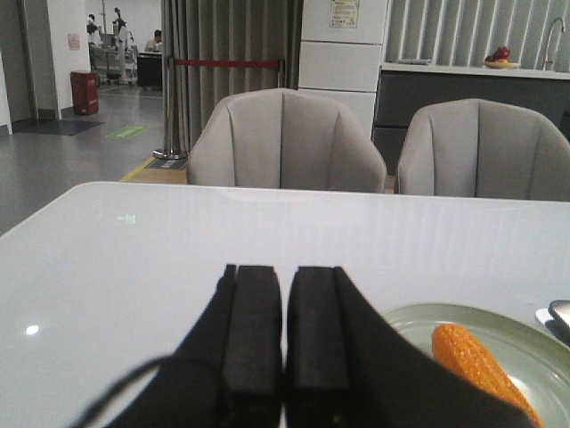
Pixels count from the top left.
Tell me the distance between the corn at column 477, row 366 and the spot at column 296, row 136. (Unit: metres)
0.863 metres

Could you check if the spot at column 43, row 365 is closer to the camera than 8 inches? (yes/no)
no

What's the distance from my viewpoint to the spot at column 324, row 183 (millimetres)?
1133 millimetres

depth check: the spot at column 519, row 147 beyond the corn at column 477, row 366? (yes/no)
yes

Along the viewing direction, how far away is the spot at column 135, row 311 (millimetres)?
467 millimetres

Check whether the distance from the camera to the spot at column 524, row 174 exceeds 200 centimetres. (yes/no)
no

